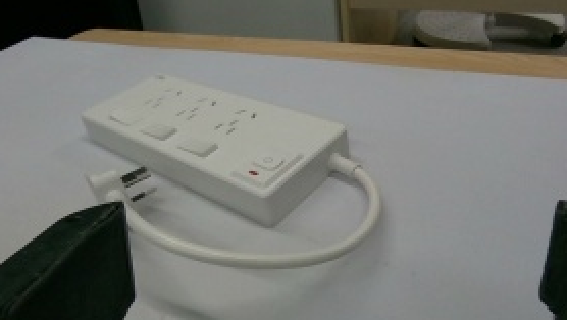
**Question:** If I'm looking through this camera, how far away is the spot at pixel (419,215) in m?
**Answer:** Close to 0.256 m.

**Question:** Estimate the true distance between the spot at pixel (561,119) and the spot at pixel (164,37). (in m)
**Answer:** Somewhere around 0.530 m.

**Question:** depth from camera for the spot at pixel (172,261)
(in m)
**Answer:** Estimated at 0.253 m.

